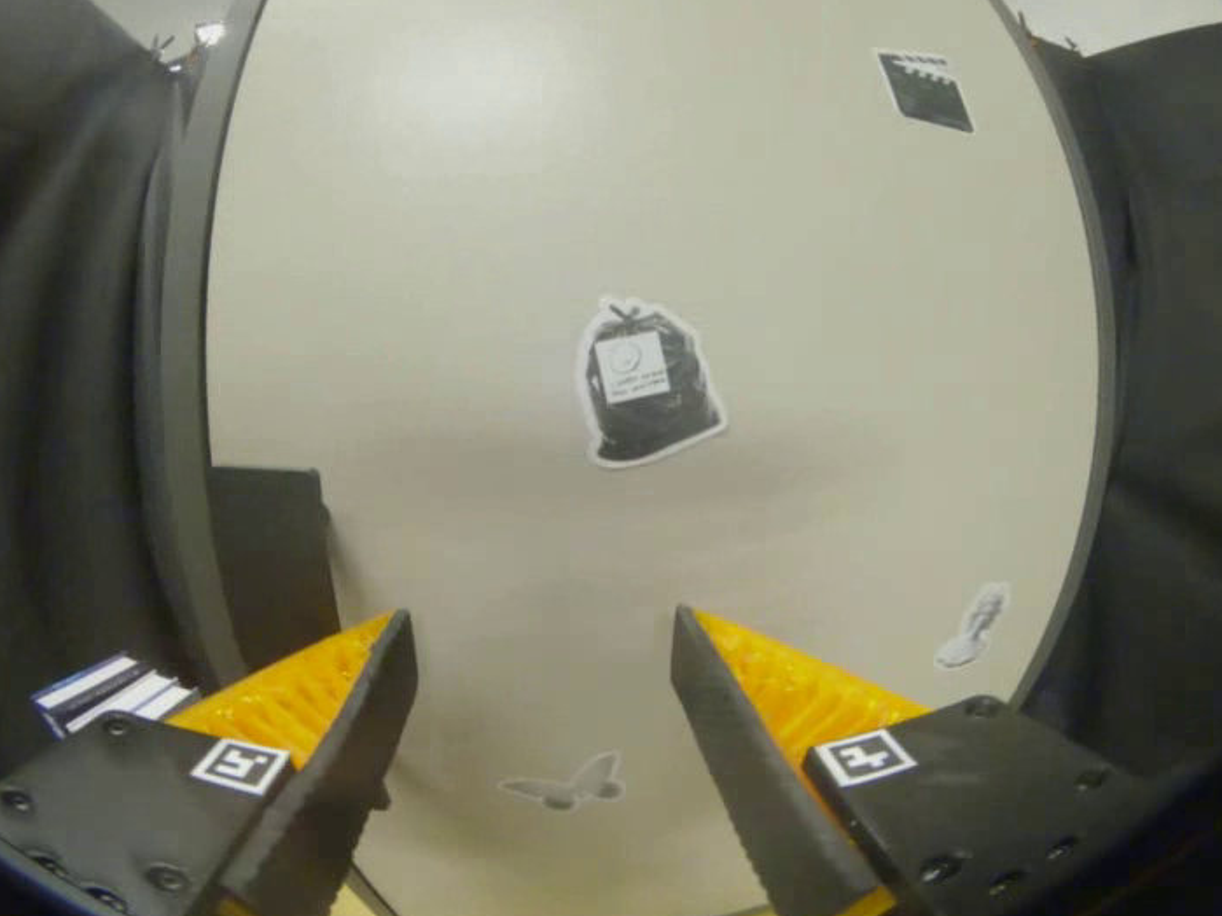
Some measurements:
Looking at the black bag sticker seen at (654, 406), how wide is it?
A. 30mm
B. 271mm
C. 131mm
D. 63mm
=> A.
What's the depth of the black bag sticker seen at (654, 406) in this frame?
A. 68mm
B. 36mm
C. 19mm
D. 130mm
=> D.
